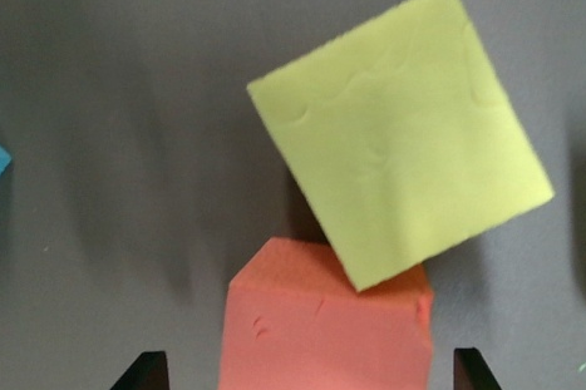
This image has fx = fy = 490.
Prompt: teleop here, will the tilted yellow cube seen at (399,136) fit between the pads at 0.042m open?
Response: no

Prompt: Along the viewing direction, how far away is the tilted yellow cube seen at (399,136) (m)? Just the number.
Response: 0.125

Prompt: Distance of the loose orange cube seen at (320,375) from the lens (m)? Just the number.
Response: 0.130

